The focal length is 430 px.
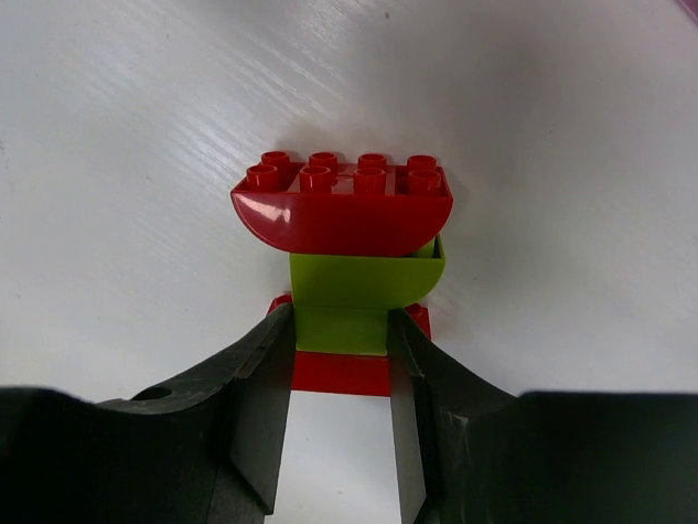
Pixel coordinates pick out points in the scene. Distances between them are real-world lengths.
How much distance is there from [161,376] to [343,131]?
0.481 ft

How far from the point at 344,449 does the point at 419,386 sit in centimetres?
15.8

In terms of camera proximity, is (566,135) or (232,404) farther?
(566,135)

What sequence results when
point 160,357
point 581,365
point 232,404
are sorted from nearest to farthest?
1. point 232,404
2. point 581,365
3. point 160,357

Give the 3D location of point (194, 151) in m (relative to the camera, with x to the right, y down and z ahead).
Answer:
(-0.054, -0.039, 0.151)

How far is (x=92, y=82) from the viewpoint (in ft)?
0.471

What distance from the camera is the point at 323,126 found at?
0.143 m

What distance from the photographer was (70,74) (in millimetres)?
143

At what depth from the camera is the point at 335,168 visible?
13.7cm

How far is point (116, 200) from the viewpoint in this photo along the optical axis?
0.538ft

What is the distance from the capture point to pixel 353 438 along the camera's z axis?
21.5 centimetres

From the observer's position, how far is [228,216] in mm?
162

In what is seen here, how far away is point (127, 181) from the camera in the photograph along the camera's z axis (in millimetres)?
160

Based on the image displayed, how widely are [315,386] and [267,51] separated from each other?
0.114 meters

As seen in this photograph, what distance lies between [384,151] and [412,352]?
2.87 inches

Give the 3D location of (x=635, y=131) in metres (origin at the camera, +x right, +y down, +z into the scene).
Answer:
(0.090, -0.041, 0.133)

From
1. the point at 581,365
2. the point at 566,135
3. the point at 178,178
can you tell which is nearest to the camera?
the point at 566,135

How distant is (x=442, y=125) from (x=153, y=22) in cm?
9.5

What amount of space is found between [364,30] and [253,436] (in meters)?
0.114

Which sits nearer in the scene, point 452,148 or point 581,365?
point 452,148

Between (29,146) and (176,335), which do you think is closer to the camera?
(29,146)

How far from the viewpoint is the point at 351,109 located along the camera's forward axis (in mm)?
139

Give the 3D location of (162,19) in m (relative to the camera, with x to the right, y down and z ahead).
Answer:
(-0.057, -0.074, 0.132)
